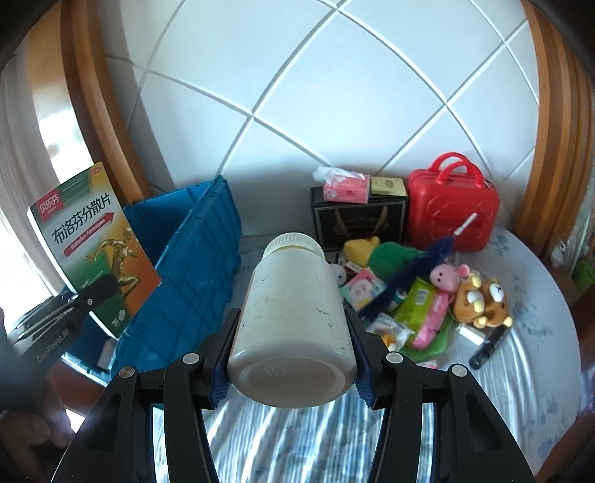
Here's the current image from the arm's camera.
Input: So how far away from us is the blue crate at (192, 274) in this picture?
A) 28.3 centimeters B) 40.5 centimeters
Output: B
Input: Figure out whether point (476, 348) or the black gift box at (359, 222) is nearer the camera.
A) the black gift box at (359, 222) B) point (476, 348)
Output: B
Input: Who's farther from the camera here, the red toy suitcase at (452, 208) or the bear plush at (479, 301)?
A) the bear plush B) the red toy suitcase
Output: B
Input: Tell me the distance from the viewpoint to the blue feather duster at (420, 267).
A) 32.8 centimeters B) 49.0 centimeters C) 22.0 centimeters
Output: B
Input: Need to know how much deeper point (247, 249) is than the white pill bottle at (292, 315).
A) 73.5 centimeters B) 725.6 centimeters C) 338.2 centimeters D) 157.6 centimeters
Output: A
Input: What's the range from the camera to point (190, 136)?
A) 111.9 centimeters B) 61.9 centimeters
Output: B
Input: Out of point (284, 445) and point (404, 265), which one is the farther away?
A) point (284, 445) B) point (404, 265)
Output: B
